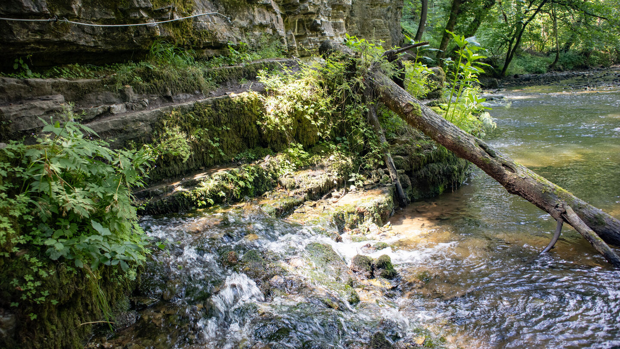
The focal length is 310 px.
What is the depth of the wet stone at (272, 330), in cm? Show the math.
Edge pixels: (254, 331), (289, 331)
Physical size: about 28.4 cm
Size in pixels = 289 - 254 = 35 px
Distance = focal length * physical size / size in pixels = 310 * 28.4 / 35 = 251.5 cm
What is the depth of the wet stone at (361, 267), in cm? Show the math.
Edge pixels: (366, 256), (366, 277)
Physical size: about 25.0 cm
Size in pixels = 277 - 256 = 21 px
Distance = focal length * physical size / size in pixels = 310 * 25.0 / 21 = 369.0 cm
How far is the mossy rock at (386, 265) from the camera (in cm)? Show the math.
Edge pixels: (373, 273), (397, 273)
Physical size: about 28.0 cm
Size in pixels = 397 - 373 = 24 px
Distance = focal length * physical size / size in pixels = 310 * 28.0 / 24 = 361.7 cm
